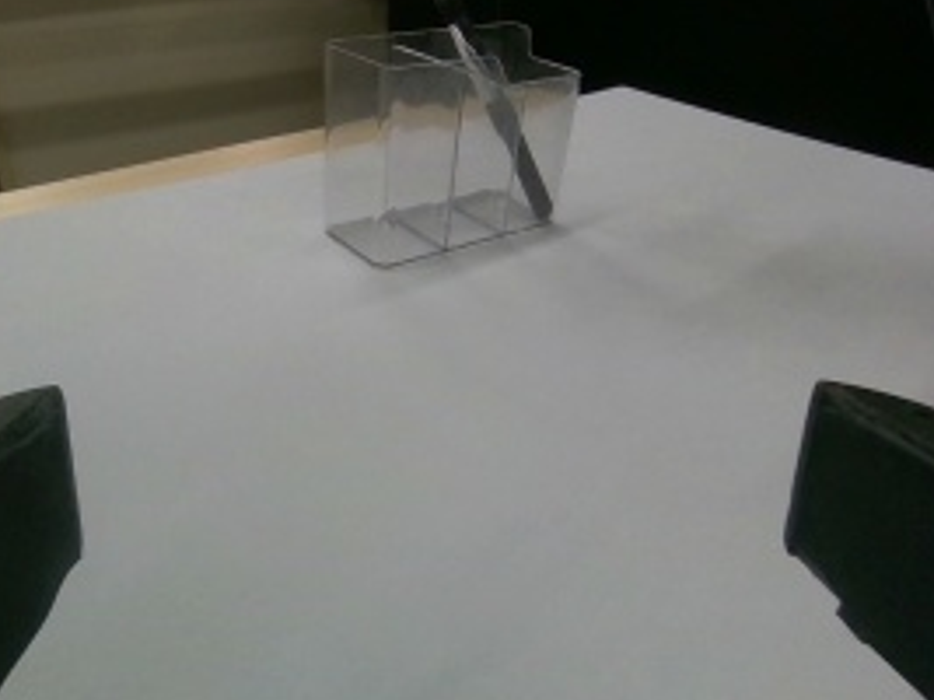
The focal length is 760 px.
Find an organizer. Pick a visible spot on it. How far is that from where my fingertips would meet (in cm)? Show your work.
Where the fingertips would meet: pixel (422, 415), depth: about 11.4 cm
Organizer: pixel (446, 124), depth: about 36.4 cm
Ahead = object depth - fingertip depth = 36.4 - 11.4 = 25.0 cm
Right of the fingertips: about 3.3 cm
Down from the fingertips: about -12.3 cm
Distance = sqrt(ahead^2 + right^2 + down^2) = sqrt(25.0^2 + 3.3^2 + (-12.3)^2) = 28.1 cm
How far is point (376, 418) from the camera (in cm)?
29.0
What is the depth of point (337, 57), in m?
0.364
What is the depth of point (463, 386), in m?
0.307
